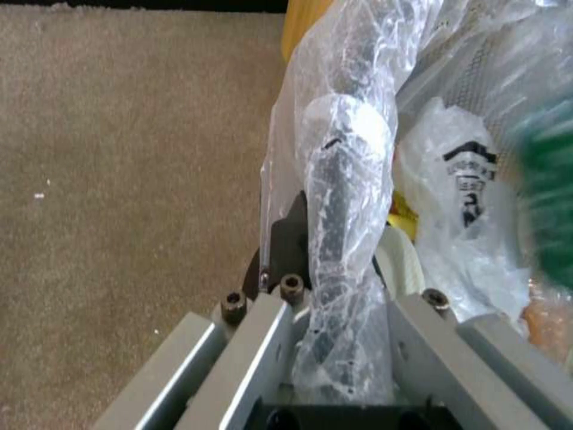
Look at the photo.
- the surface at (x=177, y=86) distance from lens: 0.61 meters
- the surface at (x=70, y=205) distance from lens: 0.45 meters
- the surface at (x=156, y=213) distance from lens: 0.48 meters
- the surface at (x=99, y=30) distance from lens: 0.63 meters
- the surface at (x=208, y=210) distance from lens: 0.50 meters
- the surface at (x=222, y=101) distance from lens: 0.62 meters
